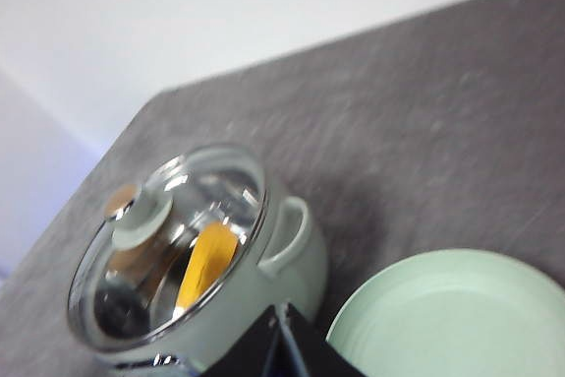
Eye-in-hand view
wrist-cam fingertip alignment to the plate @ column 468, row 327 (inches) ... right 6 / down 5
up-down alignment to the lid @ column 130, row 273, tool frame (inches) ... down 6
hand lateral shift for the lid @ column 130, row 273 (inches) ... left 7
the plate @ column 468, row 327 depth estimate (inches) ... 14
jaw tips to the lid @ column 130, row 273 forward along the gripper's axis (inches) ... 14
